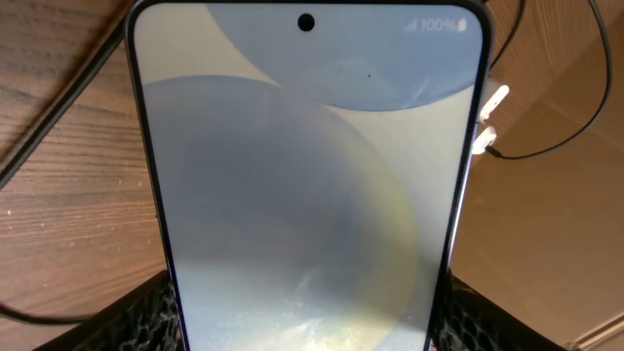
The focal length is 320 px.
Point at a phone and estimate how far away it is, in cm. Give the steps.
Position in the image: (308, 98)
Endpoints: (150, 175), (465, 175)
Size in the image = 465 − 150 = 315 px
True size ≈ 7.4 cm
Depth = focal length × true size / size in the image = 320 × 7.4 / 315 = 7.5 cm
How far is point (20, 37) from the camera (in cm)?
12.4
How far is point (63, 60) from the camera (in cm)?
13.7
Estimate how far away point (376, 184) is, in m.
0.075
